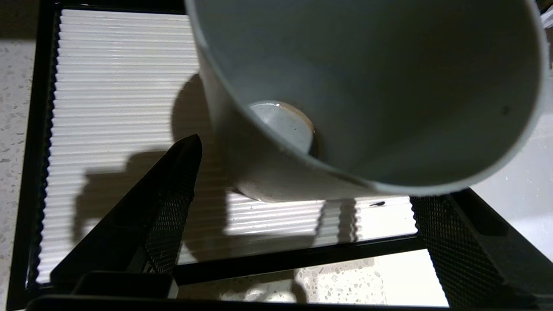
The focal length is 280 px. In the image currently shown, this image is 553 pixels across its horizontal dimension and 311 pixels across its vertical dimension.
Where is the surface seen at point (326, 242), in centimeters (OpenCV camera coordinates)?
(3.4, 5.5, 18.2)

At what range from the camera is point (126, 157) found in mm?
171

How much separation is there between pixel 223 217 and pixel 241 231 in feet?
0.047

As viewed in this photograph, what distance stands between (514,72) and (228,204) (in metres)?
0.149

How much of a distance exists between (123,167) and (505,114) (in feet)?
0.598

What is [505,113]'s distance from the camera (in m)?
0.082

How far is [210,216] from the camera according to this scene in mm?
174

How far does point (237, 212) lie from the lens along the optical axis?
0.177 m

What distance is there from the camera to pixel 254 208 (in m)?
0.179

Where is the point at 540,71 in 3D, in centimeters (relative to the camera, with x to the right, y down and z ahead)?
(7.5, -2.4, 7.8)

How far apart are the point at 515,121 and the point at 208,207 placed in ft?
0.501

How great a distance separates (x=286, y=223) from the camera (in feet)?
0.590

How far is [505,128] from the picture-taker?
0.258 ft

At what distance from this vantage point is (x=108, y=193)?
16.0cm

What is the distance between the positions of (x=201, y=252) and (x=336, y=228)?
87 mm

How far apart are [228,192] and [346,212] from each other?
80 mm

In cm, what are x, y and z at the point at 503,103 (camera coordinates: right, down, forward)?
(6.9, -1.6, 8.3)

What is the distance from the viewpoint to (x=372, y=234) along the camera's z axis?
18.7 cm
